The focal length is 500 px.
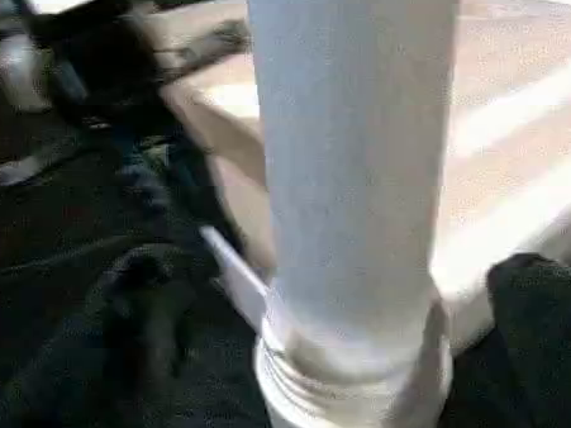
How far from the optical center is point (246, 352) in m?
0.21

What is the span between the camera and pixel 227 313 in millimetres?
228

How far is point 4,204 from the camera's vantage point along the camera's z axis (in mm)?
314

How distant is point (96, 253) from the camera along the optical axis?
0.27 metres

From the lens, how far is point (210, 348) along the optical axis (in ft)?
0.71

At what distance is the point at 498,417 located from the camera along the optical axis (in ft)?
0.60

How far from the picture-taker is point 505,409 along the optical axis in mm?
186
